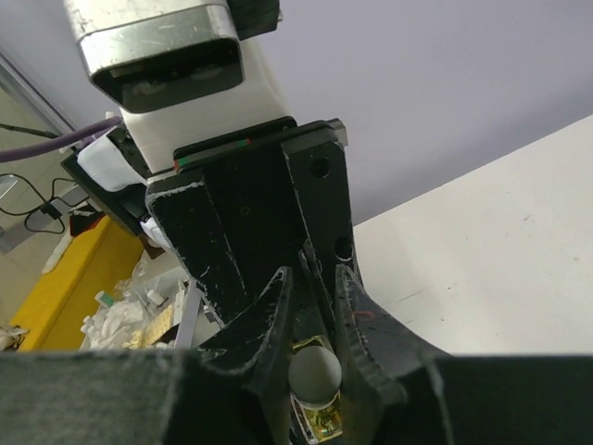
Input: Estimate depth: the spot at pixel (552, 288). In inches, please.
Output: 17.7 inches.
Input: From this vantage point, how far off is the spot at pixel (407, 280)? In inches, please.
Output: 22.7 inches.
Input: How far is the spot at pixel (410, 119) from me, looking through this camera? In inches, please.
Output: 26.6 inches.
